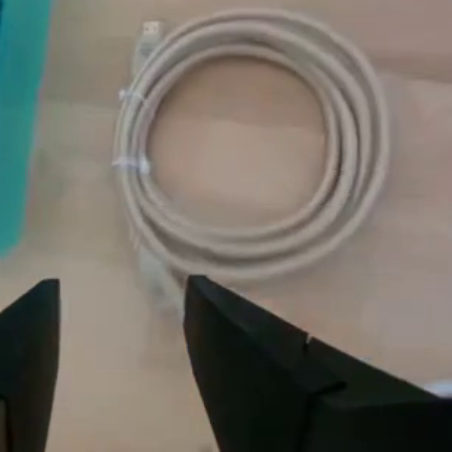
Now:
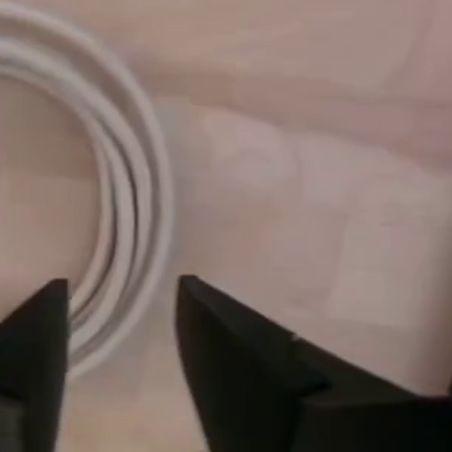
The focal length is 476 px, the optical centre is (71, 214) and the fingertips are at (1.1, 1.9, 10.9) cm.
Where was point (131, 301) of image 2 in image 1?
[351, 214]
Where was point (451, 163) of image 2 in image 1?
out of view
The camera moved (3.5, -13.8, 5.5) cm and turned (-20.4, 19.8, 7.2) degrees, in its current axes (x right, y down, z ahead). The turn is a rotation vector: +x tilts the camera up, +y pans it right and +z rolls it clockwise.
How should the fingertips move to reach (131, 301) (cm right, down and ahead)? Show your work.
Match in image 1: (351, 214)
Lens distortion: small
With the camera's turn undone = (351, 214) rotated by (20.4, -19.8, -7.2) degrees = (159, 23)
Disparity in y = 23 − 301 = -278 px
Pixels from centre = 23 − 214 = -191 px
Depth = (focal length × move down − pixels from centre × move ahead) / disparity = (476 × (-13.8) − (-191) × 5.5) / (-278) = (-6568.8 − (-1050.5)) / (-278) = -5518.3 / (-278) = 19.9 cm
Right of the camera = (x − centre x) × depth / focal length = (131 − 71) × 19.9 / 476 = 2.5 cm
Down from the camera = (y − centre y) × depth / focal length = (301 − 214) × 19.9 / 476 = 3.6 cm
From the fingertips = (right, down, depth) − fingertips = (2.5, 3.6, 19.9) − (1.1, 1.9, 10.9) = (1.4, 1.7, 9.0) cm
Is that point where the fingertips would close? no
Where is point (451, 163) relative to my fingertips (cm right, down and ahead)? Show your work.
Match in image 1: out of view, so can't triangulate
Depth by eye ≈ 18.9 cm
Right of the camera ≈ 15.3 cm
Down from the camera ≈ -2.1 cm
From the fingertips = (right, down, depth) − fingertips = (15.3, -2.1, 18.9) − (1.1, 1.9, 10.9) = (14.2, -4.0, 8.0) cm
Is that point where the fingertips would close? no
